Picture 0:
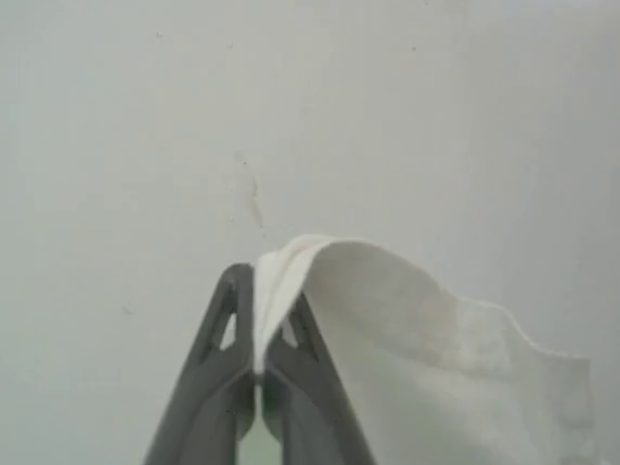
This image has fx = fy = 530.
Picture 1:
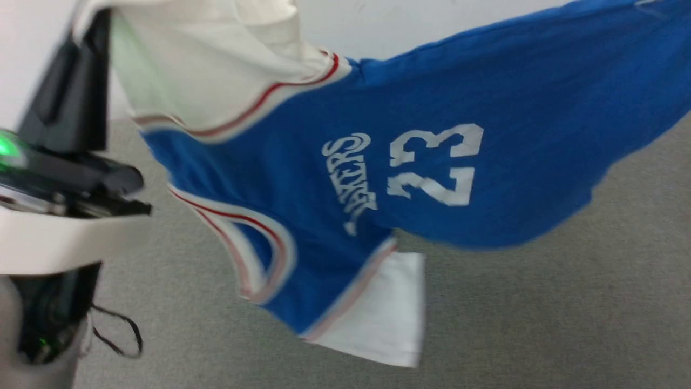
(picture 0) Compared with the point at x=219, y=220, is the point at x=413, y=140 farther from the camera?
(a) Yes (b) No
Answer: (a) Yes
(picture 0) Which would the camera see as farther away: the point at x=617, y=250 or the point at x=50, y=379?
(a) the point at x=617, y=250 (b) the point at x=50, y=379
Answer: (a) the point at x=617, y=250
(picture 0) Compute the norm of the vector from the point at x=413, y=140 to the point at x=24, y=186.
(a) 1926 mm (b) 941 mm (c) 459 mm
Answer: (c) 459 mm
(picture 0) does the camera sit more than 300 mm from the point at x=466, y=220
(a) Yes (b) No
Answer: (a) Yes
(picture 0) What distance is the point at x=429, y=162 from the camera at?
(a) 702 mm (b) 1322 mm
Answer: (a) 702 mm
